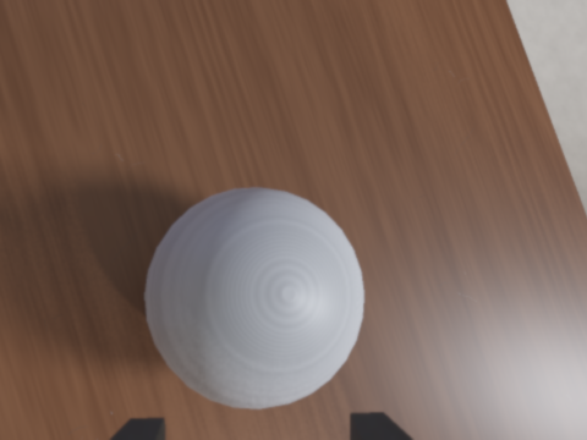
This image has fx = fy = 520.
* **depth order point [520, 252] vs the ball located at [254, 297] - farther:** Point [520, 252]
* **viewer distance to point [303, 143]:** 8 inches
* **est. distance point [15, 225] to point [388, 81]:** 6 inches
* **point [388, 81] observed depth:** 9 inches
* **point [15, 225] camera range:** 7 inches
* **range to point [418, 333]:** 8 inches
* **Euclidean point [418, 333]–the ball located at [254, 297]:** 4 inches
